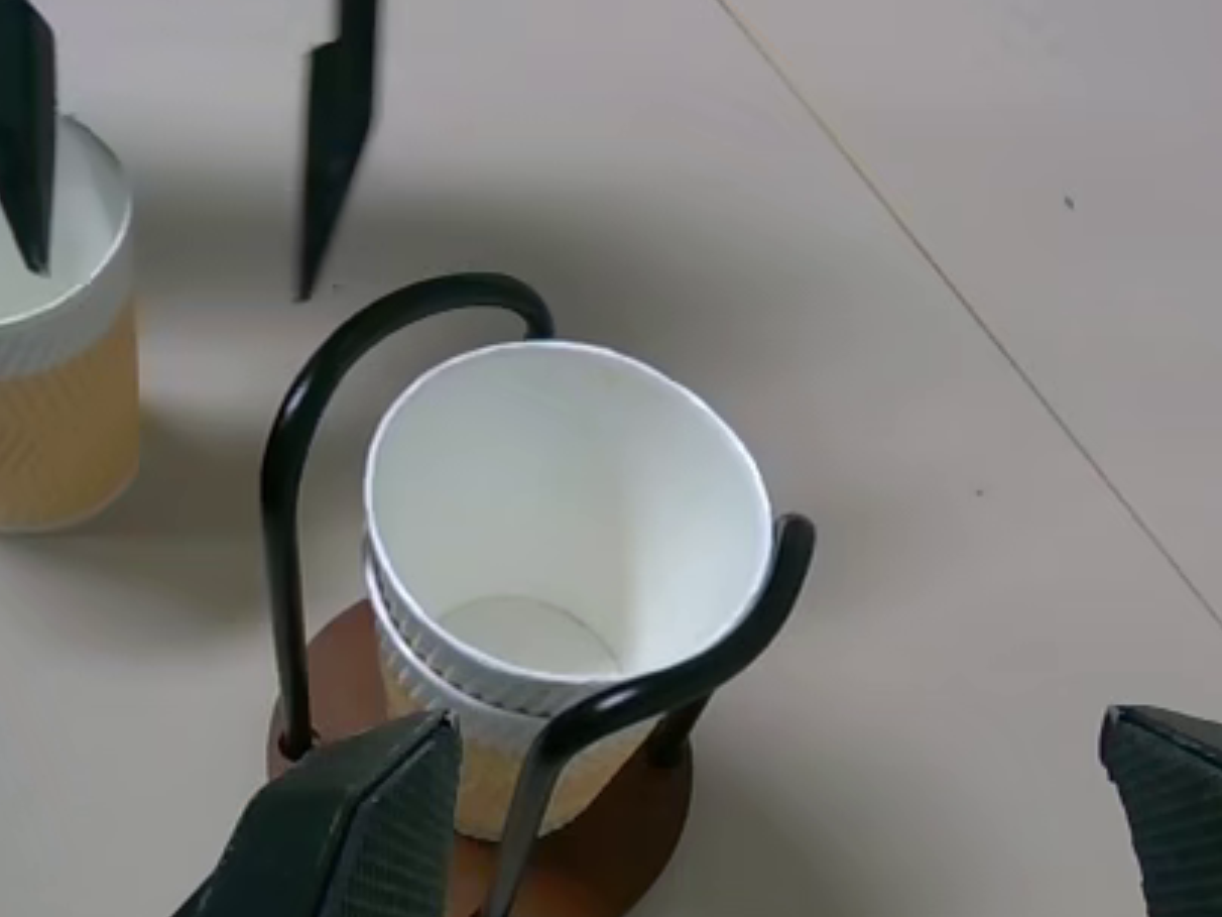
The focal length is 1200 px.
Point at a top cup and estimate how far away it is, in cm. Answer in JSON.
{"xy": [567, 509], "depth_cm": 25.7}
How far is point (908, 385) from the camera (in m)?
0.41
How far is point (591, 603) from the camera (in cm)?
27.1
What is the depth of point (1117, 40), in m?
0.55
